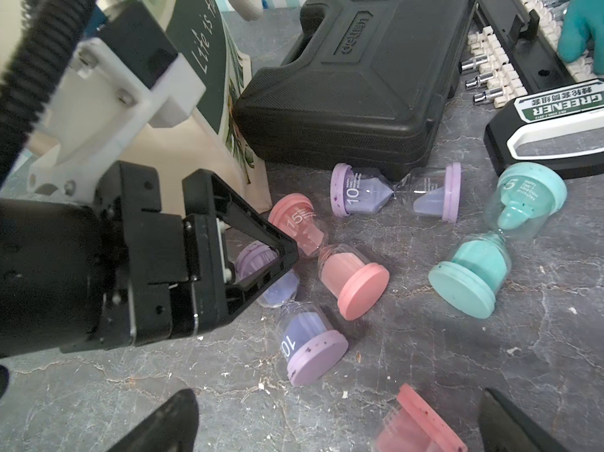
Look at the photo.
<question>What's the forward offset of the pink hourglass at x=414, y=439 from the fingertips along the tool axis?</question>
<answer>3.0 cm</answer>
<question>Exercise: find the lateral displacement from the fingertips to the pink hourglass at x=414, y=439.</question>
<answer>right by 3.8 cm</answer>
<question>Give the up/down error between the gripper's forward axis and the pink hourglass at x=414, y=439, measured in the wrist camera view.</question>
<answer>down by 6.1 cm</answer>
